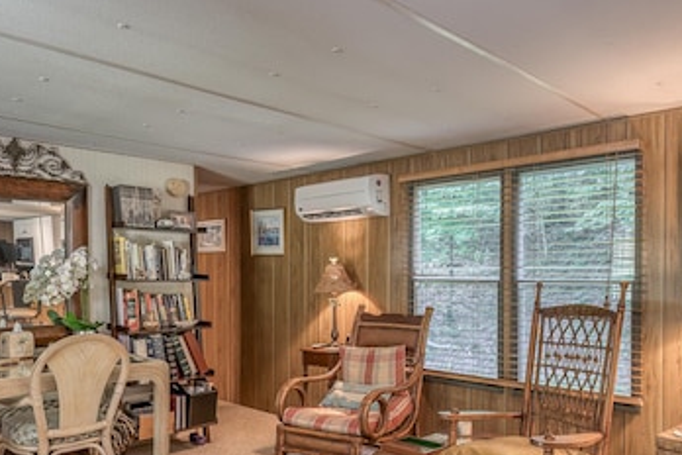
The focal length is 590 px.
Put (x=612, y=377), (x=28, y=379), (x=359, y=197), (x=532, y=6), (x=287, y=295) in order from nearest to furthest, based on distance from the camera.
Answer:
(x=532, y=6) → (x=612, y=377) → (x=28, y=379) → (x=359, y=197) → (x=287, y=295)

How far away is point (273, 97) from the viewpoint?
3.34m

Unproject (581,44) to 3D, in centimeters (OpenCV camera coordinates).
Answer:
(99, -74, 242)

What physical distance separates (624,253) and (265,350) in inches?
144

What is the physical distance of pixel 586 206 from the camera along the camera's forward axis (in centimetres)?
354

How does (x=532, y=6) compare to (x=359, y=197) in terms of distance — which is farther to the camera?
(x=359, y=197)

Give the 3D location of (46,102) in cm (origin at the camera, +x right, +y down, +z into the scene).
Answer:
(-162, -67, 361)

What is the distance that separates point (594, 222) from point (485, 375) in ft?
4.27

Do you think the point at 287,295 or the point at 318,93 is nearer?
the point at 318,93

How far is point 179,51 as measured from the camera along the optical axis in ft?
9.00

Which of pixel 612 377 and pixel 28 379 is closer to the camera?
pixel 612 377

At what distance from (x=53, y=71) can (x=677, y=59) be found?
2.85 meters

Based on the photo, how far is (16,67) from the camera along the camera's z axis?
303cm

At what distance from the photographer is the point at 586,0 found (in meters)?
2.06

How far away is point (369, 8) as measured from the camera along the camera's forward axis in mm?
2213

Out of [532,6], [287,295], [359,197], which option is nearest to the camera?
[532,6]

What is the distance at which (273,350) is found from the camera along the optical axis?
19.0 ft

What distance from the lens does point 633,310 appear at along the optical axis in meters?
3.24

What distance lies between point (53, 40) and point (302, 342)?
3411mm

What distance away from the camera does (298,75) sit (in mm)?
2969

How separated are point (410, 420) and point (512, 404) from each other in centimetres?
71

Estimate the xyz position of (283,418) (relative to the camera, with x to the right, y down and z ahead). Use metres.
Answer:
(-0.35, 1.21, 3.67)

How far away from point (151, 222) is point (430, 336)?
2.42 metres
